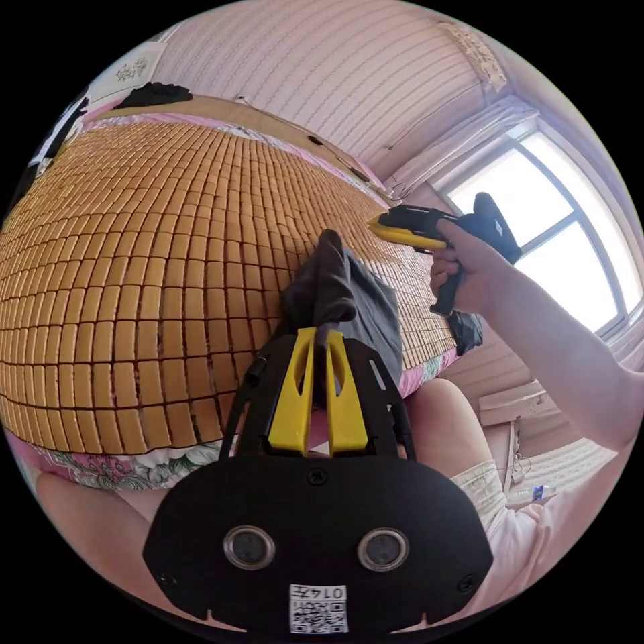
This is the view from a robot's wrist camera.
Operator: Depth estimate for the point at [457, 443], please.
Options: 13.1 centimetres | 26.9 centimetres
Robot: 26.9 centimetres
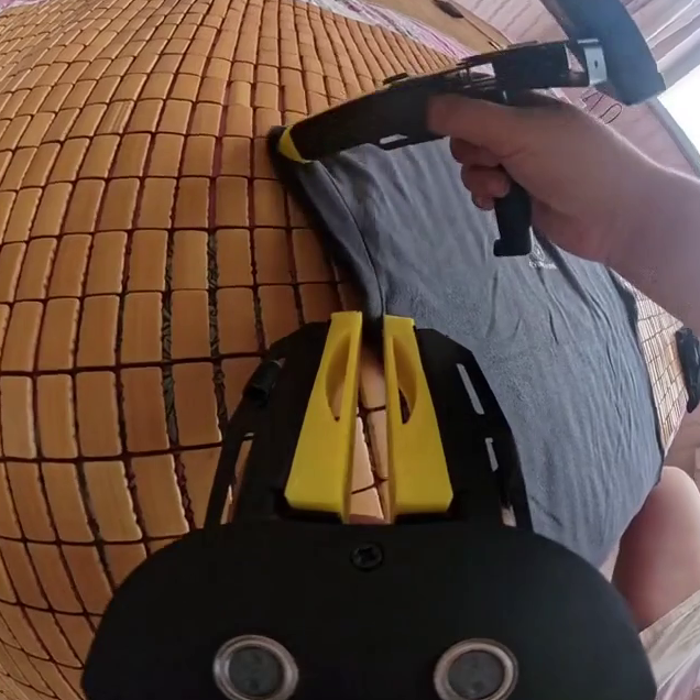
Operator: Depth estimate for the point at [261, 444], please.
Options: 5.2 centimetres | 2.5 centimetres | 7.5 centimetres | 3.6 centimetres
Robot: 7.5 centimetres
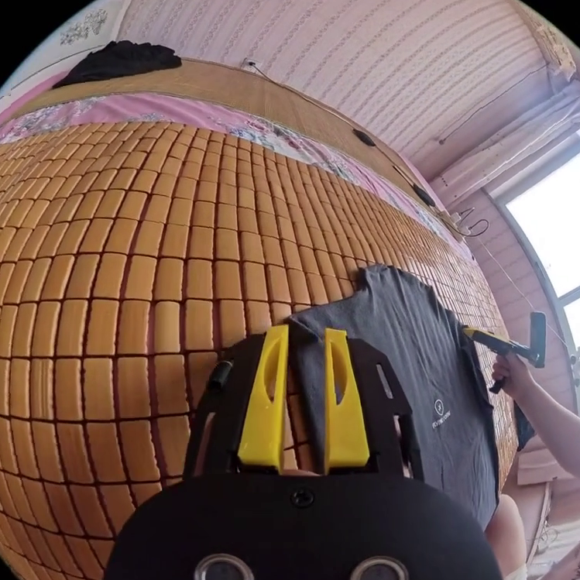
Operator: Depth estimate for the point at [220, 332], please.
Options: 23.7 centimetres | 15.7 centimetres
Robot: 15.7 centimetres
